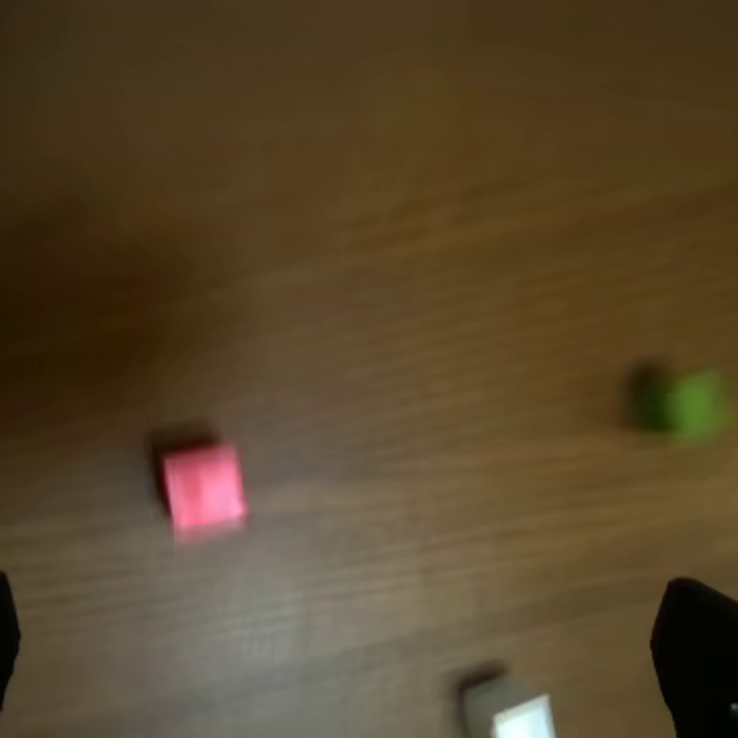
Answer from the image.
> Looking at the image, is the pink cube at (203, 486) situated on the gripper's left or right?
Left
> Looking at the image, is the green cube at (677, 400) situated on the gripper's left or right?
Right
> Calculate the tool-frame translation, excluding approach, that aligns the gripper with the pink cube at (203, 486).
Left by 5.3 centimetres and down by 8.1 centimetres
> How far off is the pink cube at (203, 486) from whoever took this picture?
Around 26.0 centimetres
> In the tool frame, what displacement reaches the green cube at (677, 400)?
Right by 17.2 centimetres, down by 8.9 centimetres and forward by 23.0 centimetres
